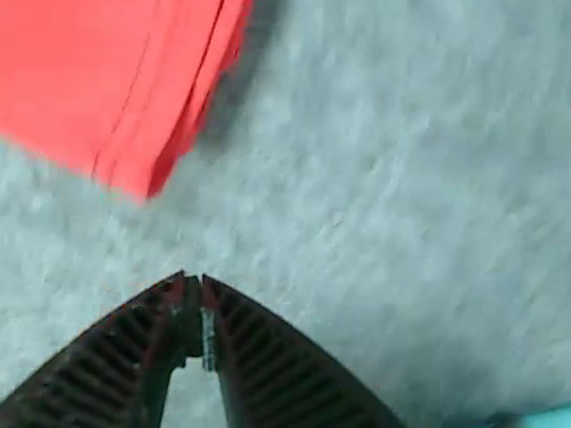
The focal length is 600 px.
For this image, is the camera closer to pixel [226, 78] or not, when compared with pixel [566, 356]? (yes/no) yes
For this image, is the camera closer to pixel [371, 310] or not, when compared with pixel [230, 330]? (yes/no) no
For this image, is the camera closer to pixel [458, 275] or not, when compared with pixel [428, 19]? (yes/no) no
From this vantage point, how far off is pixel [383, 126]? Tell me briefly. About 21.9 cm.
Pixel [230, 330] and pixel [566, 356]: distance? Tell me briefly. ~20.0 cm
